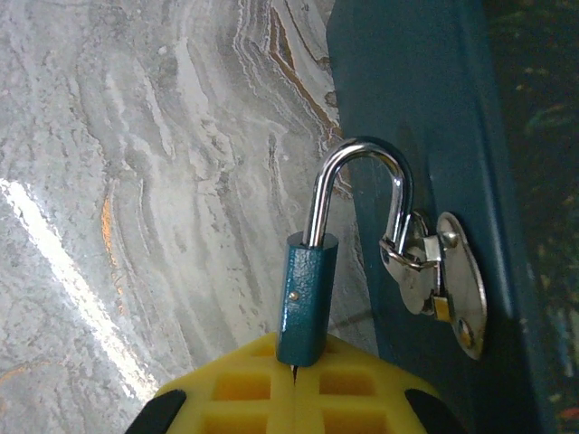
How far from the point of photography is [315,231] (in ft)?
0.224

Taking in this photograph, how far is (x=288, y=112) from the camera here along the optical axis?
0.117m

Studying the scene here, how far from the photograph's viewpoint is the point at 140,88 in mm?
113

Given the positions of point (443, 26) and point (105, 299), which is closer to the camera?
point (443, 26)

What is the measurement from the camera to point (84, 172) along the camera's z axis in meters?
0.110

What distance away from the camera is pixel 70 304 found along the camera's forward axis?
0.358 ft

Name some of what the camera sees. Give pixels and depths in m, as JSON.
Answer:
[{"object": "padlock", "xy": [308, 289], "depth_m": 0.068}, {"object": "hasp", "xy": [463, 272], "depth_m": 0.052}, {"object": "shackle", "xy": [322, 203], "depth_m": 0.067}]

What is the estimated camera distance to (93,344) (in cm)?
10.9

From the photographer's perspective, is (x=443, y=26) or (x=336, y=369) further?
(x=336, y=369)

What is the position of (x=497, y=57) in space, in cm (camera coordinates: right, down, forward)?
(2.7, -2.1, 4.5)

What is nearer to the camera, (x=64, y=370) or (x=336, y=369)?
(x=336, y=369)

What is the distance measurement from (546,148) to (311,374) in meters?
0.055

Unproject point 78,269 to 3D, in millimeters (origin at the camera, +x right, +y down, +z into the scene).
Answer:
(-67, 17, 109)

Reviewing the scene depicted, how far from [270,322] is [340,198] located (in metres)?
0.047

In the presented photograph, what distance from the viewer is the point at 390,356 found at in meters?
0.104

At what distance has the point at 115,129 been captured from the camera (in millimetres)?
112

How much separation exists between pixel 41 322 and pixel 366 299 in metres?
0.103

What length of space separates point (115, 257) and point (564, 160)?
11.4 cm
